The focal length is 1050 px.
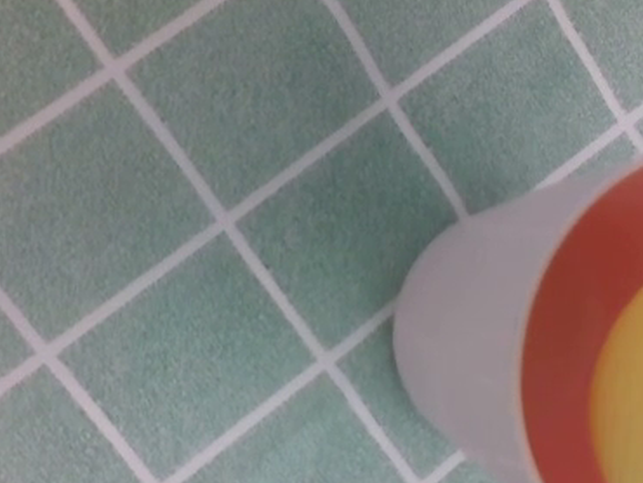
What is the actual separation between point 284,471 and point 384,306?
0.043 meters

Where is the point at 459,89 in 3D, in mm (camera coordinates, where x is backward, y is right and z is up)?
(-237, 31, 34)

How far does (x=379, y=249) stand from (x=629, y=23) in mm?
78

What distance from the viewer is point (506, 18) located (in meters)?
0.239

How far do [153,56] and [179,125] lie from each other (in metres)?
0.015

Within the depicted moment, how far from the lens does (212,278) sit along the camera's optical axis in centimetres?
22.3

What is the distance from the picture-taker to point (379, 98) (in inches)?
9.13

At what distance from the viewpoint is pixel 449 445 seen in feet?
0.778

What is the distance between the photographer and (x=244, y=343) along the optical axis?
0.225m

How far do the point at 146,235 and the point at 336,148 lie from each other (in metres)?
0.045

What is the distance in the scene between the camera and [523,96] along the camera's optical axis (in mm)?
241

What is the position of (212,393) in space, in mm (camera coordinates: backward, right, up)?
(-224, -23, -33)

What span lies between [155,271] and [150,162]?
0.023 meters

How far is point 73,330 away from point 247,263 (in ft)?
0.128

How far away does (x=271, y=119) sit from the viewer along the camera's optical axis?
8.90 inches

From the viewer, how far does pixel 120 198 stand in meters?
0.220

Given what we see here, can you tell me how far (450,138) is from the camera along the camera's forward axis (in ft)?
0.777

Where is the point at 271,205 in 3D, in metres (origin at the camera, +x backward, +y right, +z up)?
(-0.226, -0.011, 0.008)
